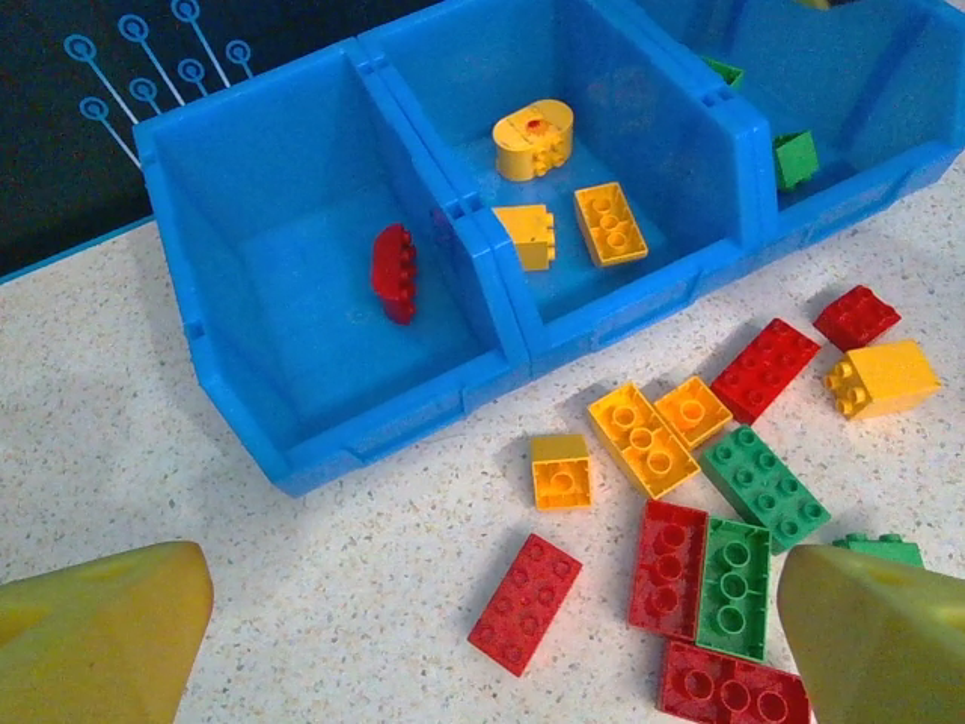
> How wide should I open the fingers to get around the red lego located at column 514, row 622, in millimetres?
31 millimetres
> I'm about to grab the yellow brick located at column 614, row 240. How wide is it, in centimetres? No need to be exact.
4 centimetres
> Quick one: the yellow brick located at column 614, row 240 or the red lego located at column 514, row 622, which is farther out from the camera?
the yellow brick
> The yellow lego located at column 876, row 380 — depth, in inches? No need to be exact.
13 inches
